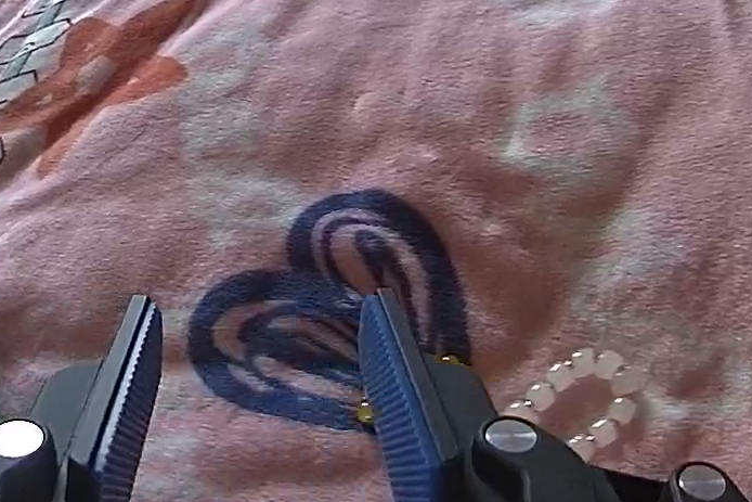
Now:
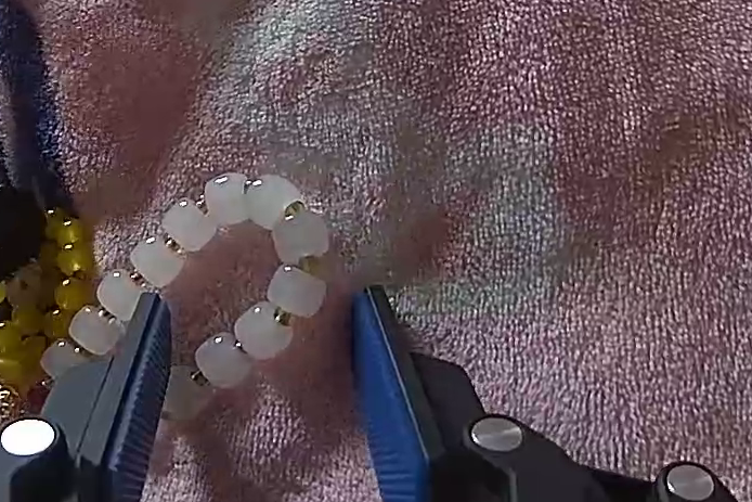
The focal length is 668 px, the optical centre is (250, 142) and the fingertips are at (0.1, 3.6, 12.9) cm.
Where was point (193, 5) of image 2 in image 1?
[557, 246]
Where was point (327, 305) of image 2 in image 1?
[635, 418]
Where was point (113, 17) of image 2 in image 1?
[504, 245]
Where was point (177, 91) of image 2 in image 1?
[546, 297]
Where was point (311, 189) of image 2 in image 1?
[626, 358]
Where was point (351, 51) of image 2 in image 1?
[658, 288]
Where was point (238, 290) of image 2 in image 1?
[587, 412]
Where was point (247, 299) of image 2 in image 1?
[594, 416]
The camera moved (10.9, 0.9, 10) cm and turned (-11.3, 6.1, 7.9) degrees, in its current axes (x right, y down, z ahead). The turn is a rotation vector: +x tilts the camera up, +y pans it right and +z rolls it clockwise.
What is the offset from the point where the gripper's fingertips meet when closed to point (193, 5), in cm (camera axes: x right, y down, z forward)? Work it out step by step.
Match in image 1: (557, 246)
Lens distortion: too large to triangulate
Estimated depth ≈ 14.9 cm
Right of the camera = (x − centre x) × depth ÷ focal length = (193 − 250) × 14.9 ÷ 668 = -1.3 cm
Down from the camera = (y − centre y) × depth ÷ focal length = (5 − 142) × 14.9 ÷ 668 = -3.1 cm
Offset = (right, down, depth) − fingertips = (-1.3, -3.1, 14.9) − (0.1, 3.6, 12.9) = (-1.4, -6.7, 2.0) cm
Would closing now pinch that exact spot? no
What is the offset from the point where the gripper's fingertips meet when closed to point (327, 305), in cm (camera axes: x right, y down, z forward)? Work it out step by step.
Match in image 1: (635, 418)
Lens distortion: too large to triangulate
Estimated depth ≈ 11.2 cm
Right of the camera = (x − centre x) × depth ÷ focal length = (327 − 250) × 11.2 ÷ 668 = 1.3 cm
Down from the camera = (y − centre y) × depth ÷ focal length = (305 − 142) × 11.2 ÷ 668 = 2.7 cm
Offset = (right, down, depth) − fingertips = (1.3, 2.7, 11.2) − (0.1, 3.6, 12.9) = (1.2, -0.9, -1.7) cm
Would closing now pinch that exact spot? maybe
